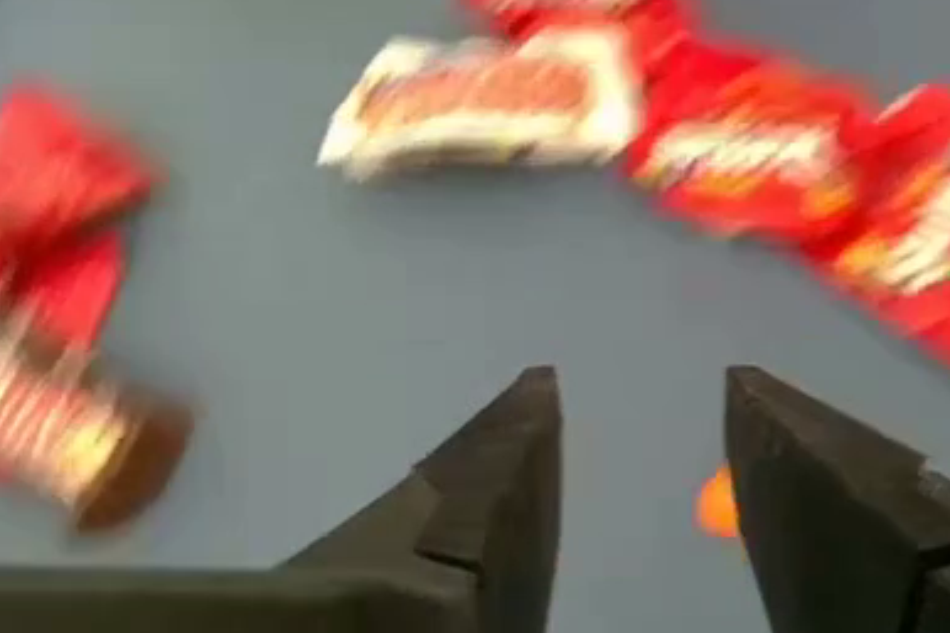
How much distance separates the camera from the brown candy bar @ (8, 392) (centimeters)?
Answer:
roughly 22.3 centimeters
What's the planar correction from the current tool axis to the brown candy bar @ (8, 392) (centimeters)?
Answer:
left by 16.9 centimeters, then down by 5.1 centimeters
